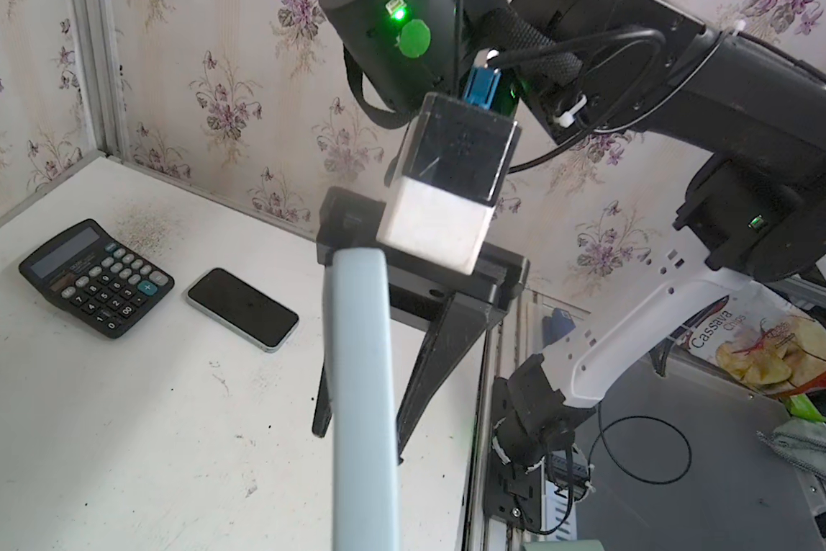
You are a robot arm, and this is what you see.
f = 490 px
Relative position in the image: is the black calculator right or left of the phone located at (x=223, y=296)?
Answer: left
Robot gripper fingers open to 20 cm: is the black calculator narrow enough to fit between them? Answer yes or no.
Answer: Yes.
